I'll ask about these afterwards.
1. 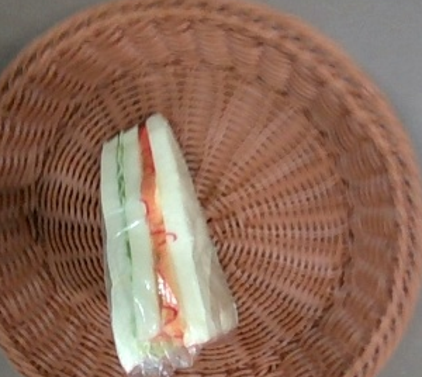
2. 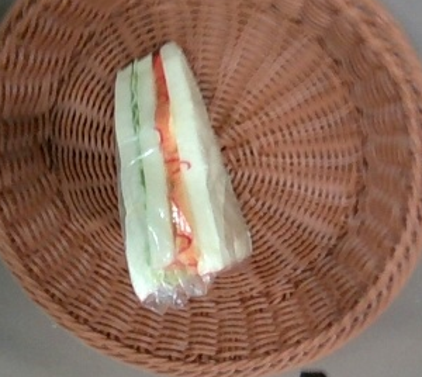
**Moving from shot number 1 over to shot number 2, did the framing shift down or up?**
down

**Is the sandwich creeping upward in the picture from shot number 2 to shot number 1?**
no

